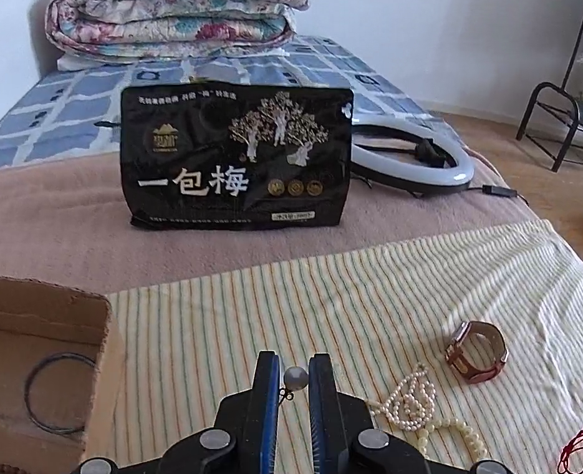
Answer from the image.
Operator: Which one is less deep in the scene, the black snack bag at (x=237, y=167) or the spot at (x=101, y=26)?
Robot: The black snack bag at (x=237, y=167).
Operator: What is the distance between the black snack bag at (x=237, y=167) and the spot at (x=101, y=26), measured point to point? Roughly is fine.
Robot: 823 mm.
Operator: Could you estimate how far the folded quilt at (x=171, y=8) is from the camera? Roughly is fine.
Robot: 888 mm.
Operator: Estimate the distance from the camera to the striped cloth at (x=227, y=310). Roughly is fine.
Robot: 321 mm.
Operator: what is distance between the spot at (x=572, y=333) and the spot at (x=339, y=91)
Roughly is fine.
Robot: 368 mm.
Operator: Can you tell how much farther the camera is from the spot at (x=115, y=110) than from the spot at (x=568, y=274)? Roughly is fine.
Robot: 252 mm.
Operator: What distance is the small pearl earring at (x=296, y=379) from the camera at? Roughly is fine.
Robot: 117 mm.
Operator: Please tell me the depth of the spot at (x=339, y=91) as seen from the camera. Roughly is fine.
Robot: 368 mm.
